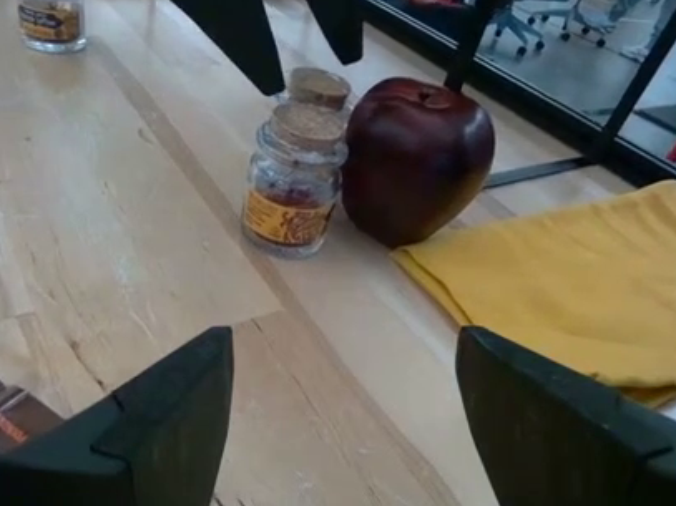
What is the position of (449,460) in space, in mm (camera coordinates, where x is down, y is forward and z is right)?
(70, 182, 37)

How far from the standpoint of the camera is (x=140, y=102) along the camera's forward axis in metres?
0.33

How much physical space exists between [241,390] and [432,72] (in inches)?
15.83

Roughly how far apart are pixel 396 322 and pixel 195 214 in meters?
0.11

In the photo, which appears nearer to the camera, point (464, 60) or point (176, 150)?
point (464, 60)

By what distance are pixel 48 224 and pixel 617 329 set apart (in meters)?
0.26

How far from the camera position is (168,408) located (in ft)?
0.22

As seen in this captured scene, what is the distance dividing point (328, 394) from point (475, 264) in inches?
4.46

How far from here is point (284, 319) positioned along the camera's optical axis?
21.4 cm

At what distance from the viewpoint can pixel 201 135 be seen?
0.31 meters

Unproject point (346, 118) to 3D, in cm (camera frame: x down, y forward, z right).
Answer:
(-6.4, 25.9, 0.3)

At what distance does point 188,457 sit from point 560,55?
13.428 ft

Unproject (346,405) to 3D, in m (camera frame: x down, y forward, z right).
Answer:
(0.054, 0.189, 0.003)

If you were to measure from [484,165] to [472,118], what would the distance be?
0.069ft

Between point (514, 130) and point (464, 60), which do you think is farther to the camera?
point (514, 130)

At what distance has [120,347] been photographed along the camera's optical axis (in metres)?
0.18

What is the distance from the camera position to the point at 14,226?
0.21m

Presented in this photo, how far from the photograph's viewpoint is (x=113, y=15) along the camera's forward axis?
0.43 metres

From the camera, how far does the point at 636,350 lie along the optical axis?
9.49 inches

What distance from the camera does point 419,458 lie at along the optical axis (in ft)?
0.59

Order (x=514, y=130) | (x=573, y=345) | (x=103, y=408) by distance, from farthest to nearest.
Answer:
1. (x=514, y=130)
2. (x=573, y=345)
3. (x=103, y=408)

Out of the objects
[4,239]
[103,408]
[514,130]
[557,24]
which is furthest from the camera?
[557,24]

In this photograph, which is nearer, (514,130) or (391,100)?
(391,100)
